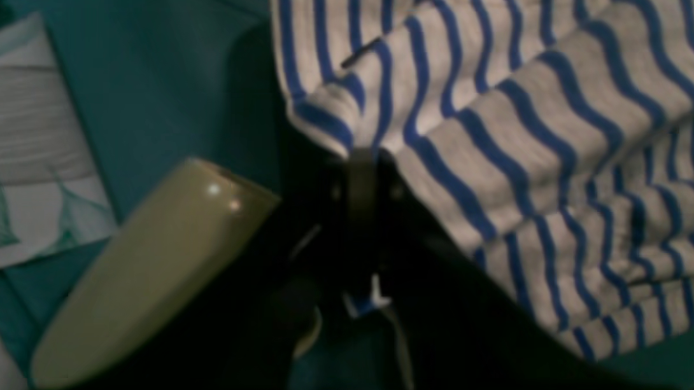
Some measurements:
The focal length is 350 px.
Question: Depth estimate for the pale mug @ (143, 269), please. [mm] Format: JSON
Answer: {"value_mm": 130}

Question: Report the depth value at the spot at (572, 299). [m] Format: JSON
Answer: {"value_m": 0.186}

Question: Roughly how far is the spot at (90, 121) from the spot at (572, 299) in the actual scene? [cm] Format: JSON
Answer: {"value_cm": 28.2}

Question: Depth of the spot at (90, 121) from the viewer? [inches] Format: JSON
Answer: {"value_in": 7.5}

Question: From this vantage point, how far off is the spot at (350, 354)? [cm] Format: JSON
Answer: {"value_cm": 21.1}

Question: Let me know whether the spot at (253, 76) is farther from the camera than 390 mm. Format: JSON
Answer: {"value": false}

